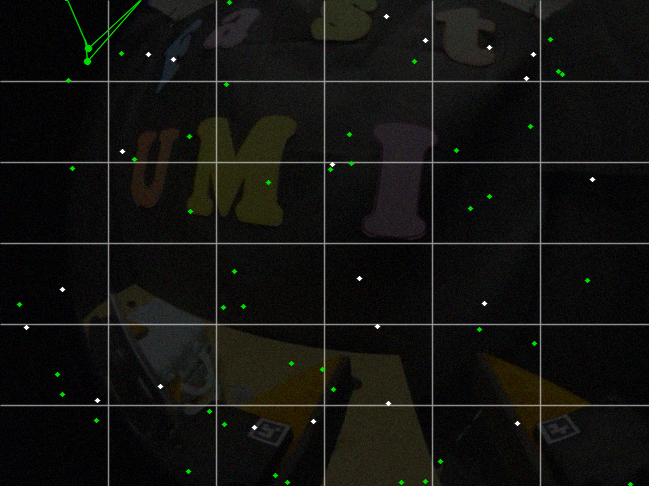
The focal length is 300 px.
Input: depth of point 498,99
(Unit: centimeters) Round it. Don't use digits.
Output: Sixty-two centimetres.
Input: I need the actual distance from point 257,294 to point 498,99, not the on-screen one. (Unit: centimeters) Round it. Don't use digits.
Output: Ninety-five centimetres.
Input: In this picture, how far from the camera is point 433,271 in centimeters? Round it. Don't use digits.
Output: Seventy-three centimetres.
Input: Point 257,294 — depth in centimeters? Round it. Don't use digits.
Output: Eighty-one centimetres.
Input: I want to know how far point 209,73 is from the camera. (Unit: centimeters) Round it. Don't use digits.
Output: Seventy-eight centimetres.
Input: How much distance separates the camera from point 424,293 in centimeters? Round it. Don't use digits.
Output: Seventy-five centimetres.
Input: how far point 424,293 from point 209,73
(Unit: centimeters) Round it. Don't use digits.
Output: One hundred eight centimetres.
